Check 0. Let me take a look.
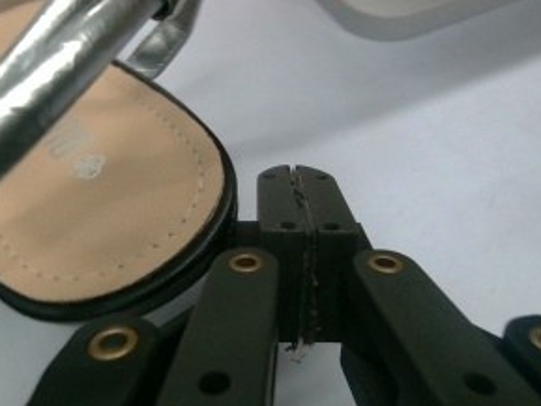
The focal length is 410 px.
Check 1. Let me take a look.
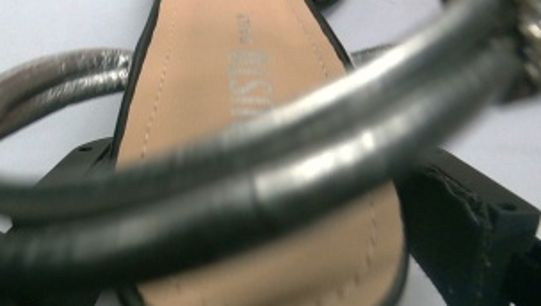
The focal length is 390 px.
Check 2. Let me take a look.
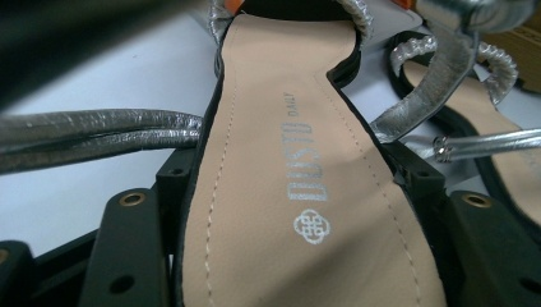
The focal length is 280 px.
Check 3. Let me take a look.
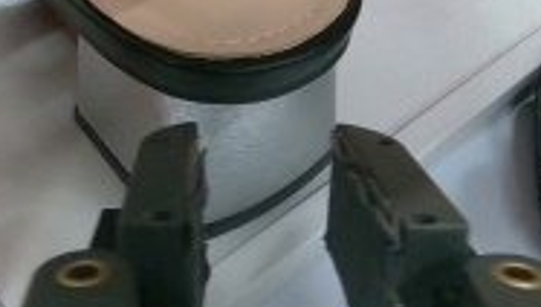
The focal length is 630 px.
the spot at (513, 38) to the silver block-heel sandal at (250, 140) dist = 11.5 cm.
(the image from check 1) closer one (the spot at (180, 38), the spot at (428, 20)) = The spot at (180, 38).
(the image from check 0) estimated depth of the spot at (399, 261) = 7.6 cm.
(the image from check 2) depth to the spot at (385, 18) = 32.3 cm.
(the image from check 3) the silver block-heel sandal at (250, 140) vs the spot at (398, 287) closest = The spot at (398, 287).
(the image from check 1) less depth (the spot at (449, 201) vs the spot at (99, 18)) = The spot at (449, 201).
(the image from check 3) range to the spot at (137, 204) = 8.1 cm.
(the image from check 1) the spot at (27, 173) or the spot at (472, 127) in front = The spot at (27, 173).
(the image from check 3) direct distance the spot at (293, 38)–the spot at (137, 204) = 4.6 cm.
